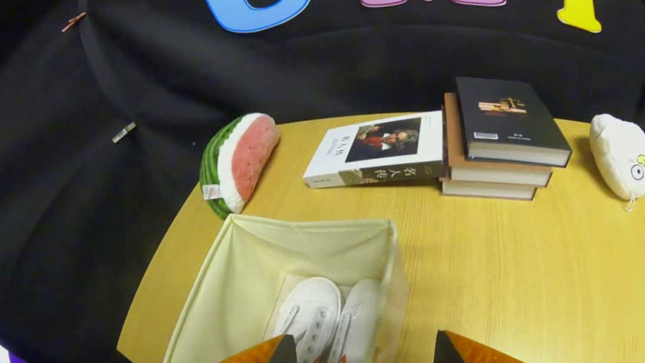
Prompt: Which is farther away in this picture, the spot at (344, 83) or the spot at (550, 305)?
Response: The spot at (344, 83)

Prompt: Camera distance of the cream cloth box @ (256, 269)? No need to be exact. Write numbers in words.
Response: Thirty-three centimetres

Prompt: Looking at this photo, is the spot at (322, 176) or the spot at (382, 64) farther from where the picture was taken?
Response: The spot at (382, 64)

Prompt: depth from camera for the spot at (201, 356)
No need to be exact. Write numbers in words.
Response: Twenty-three centimetres

